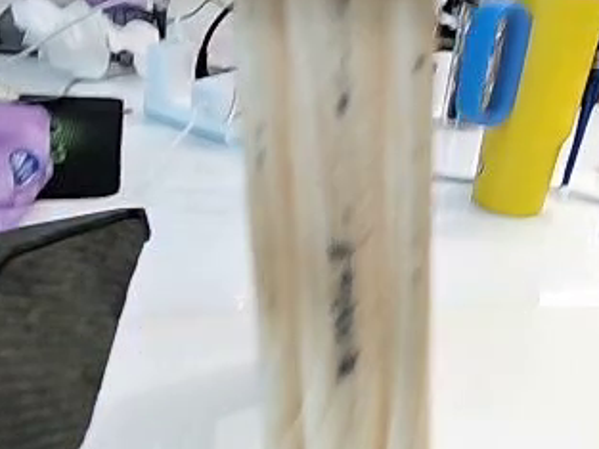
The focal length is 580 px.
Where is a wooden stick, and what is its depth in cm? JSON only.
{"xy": [337, 39], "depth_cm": 10.0}
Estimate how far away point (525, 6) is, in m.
0.466
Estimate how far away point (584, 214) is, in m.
0.563
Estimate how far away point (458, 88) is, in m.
0.483
